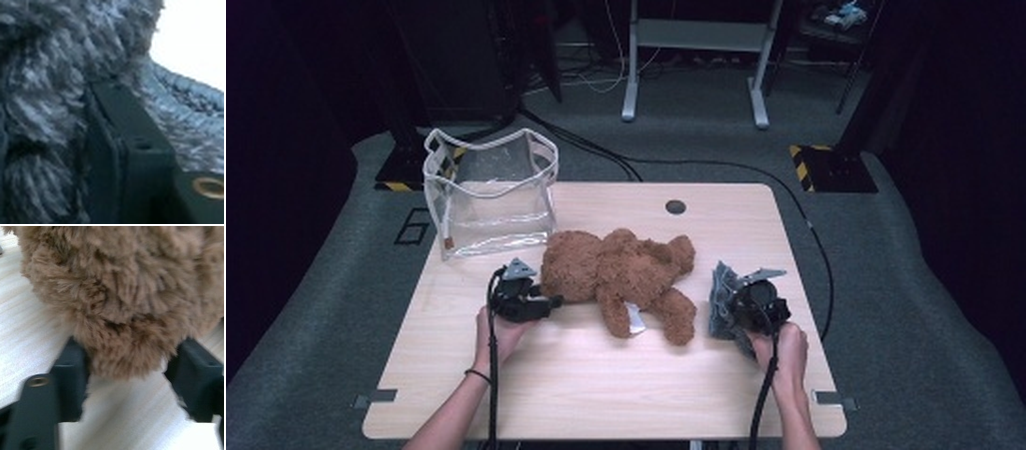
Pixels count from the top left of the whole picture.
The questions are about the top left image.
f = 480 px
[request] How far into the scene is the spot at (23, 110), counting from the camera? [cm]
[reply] Around 9.1 cm.
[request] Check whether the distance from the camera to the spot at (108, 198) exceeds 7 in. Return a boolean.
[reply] false
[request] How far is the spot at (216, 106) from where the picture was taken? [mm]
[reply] Its depth is about 142 mm.
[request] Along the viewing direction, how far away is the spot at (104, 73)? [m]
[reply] Close to 0.101 m.
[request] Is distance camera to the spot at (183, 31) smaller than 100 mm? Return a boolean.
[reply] false
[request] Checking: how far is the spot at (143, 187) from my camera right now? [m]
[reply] 0.080 m or so.
